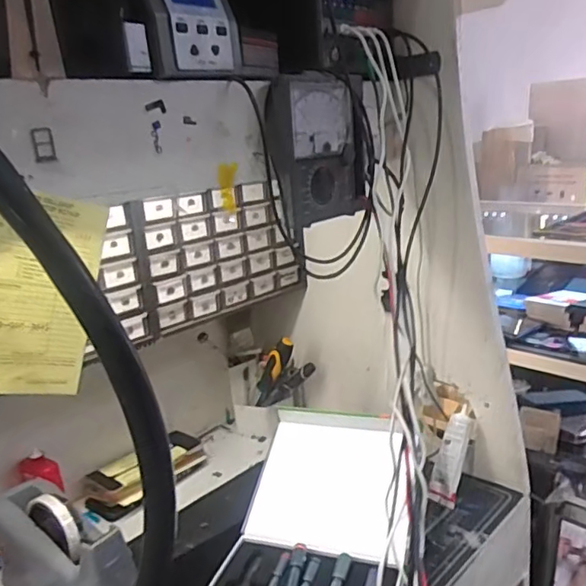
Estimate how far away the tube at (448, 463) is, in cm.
73.5
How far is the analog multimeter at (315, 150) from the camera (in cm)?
60.1
